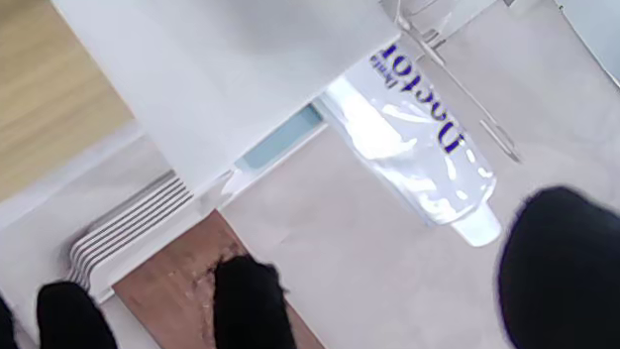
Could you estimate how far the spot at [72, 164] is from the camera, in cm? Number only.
54.6
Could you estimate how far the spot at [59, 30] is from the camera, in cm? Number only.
27.7
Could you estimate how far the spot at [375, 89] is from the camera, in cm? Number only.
23.0
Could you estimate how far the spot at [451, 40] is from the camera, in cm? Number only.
105.8
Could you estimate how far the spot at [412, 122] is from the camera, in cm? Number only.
23.7
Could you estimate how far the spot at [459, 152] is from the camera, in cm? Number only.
24.6
